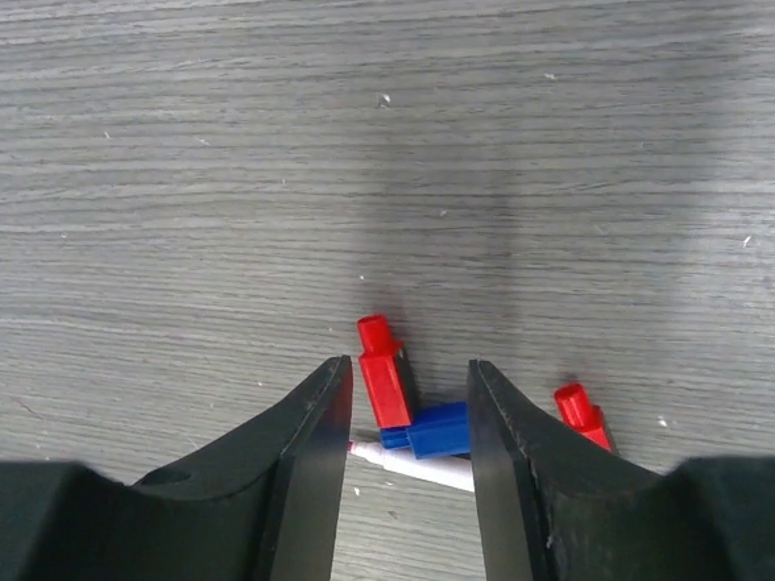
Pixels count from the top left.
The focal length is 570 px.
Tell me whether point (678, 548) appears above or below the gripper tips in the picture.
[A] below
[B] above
A
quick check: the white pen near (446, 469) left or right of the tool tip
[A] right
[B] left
A
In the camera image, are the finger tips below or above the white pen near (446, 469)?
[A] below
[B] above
B
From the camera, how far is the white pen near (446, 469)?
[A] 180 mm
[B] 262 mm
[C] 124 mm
A
